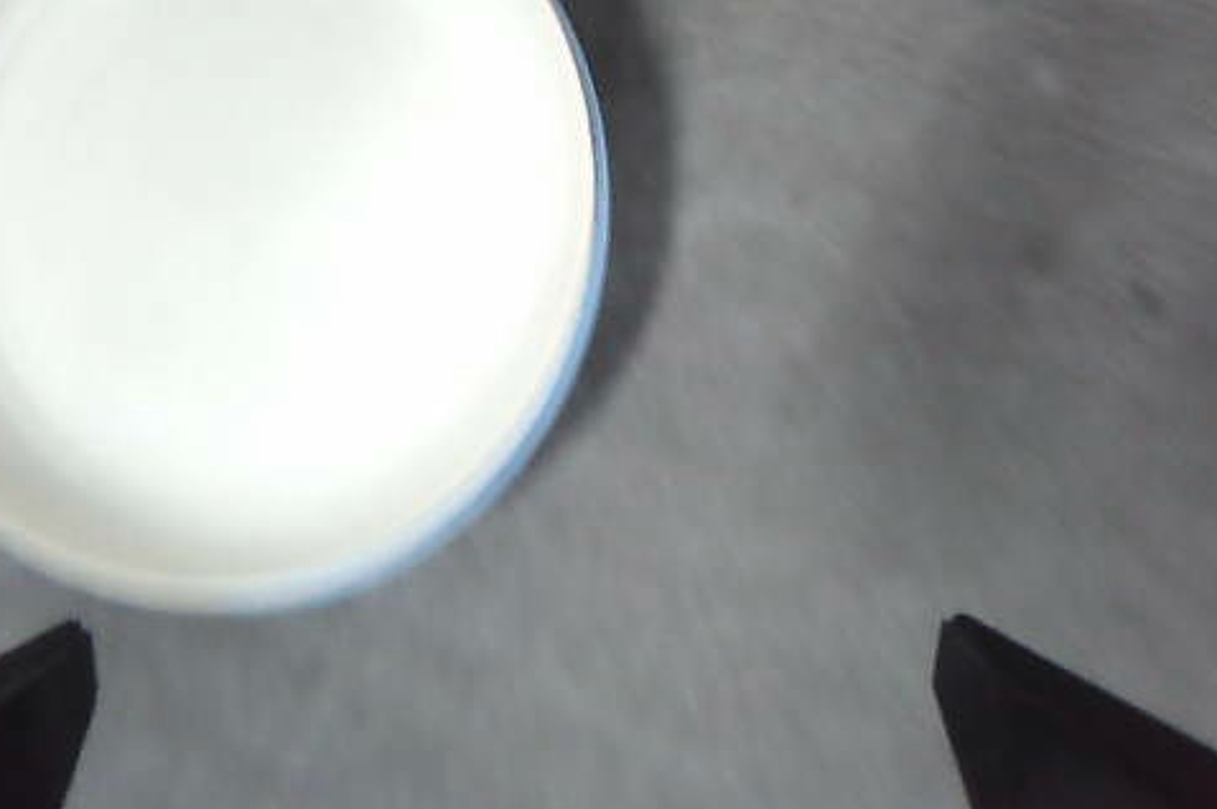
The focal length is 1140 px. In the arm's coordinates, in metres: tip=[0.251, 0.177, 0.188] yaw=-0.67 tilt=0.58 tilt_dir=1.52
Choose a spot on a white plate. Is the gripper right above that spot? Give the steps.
White plate: pixel (212, 179)
Spot straight below the gripper: (756, 565)
Offset right in the picture ≈ -0.144 m
Offset up in the picture ≈ 0.101 m
Picture right, in the arm's axes = (cos(yaw), sin(yaw)) = (cos(-0.67), sin(-0.67)) = (0.784, -0.621)
Picture up, in the arm's axes = (-sin(yaw), cos(yaw)) = (0.621, 0.784)
Move = offset right × picture right + offset up × picture up = -0.144 × (0.784, -0.621) + 0.101 × (0.621, 0.784) = (-0.050, 0.169) m
Goal = tip + move = (0.251, 0.177) + (-0.050, 0.169) = (0.201, 0.346) m
Distance to move = √((-0.050)² + 0.169²) = 0.176 m
Lined up (within 0.02 m)? 0.176 ≥ 0.02, so no
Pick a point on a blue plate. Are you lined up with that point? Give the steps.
Blue plate: pixel (576, 230)
Spot straight below the gripper: (756, 565)
Offset right in the picture ≈ -0.036 m
Offset up in the picture ≈ 0.078 m
Picture right, in the arm's axes = (cos(yaw), sin(yaw)) = (cos(-0.67), sin(-0.67)) = (0.784, -0.621)
Picture up, in the arm's axes = (-sin(yaw), cos(yaw)) = (0.621, 0.784)
Move = offset right × picture right + offset up × picture up = -0.036 × (0.784, -0.621) + 0.078 × (0.621, 0.784) = (0.020, 0.084) m
Goal = tip + move = (0.251, 0.177) + (0.020, 0.084) = (0.271, 0.261) m
Distance to move = √(0.020² + 0.084²) = 0.086 m
Lined up (within 0.02 m)? 0.086 ≥ 0.02, so no
